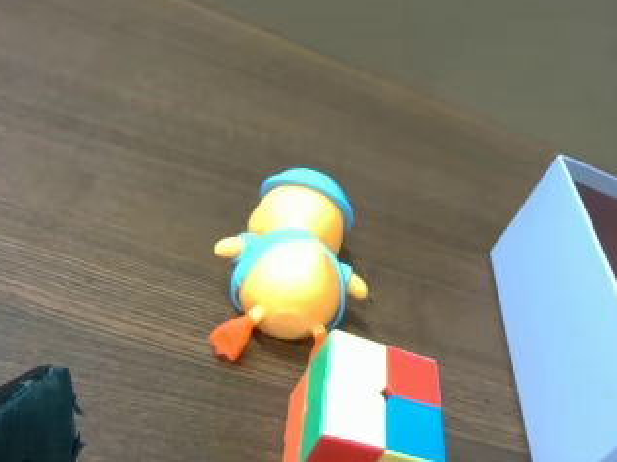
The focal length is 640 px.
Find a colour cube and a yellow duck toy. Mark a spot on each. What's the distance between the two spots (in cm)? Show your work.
Colour cube: pixel (363, 457), depth ≈ 22.8 cm
Yellow duck toy: pixel (292, 282), depth ≈ 29.1 cm
Difference in the image plane ≈ 6.2 cm
Depth difference = 29.1 − 22.8 = 6.3 cm
Distance = √(difference in the image plane² + depth difference²) = √(6.2² + 6.3²) = 8.8 cm
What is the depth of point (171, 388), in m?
0.265
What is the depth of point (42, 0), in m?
0.468
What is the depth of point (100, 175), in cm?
34.8
